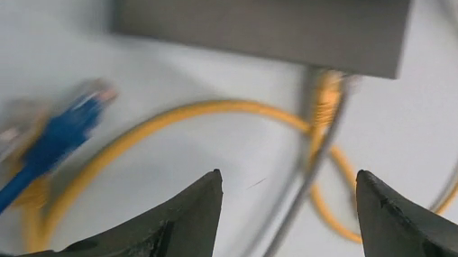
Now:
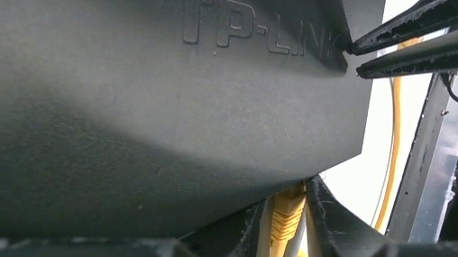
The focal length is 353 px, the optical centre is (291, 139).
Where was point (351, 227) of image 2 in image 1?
on the gripper
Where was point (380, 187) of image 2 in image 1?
out of view
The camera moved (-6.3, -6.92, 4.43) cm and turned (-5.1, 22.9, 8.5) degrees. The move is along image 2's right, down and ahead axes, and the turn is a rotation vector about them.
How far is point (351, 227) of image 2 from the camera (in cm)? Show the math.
Same point in image 1: it moves with the camera, so can't triangulate
Depth: about 8.8 cm
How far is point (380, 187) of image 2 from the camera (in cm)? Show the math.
Same point in image 1: out of view, so can't triangulate
Depth: about 31.0 cm
